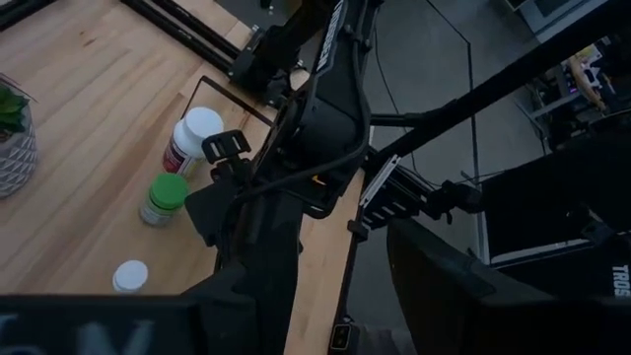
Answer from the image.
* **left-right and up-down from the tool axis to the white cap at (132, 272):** left 22.9 centimeters; down 17.4 centimeters
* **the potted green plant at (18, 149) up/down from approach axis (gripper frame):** down 3.4 centimeters
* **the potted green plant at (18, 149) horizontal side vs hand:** left
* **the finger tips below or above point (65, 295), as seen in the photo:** above
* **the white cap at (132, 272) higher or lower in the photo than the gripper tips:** lower
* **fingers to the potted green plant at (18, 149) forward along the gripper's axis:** 25.5 centimeters
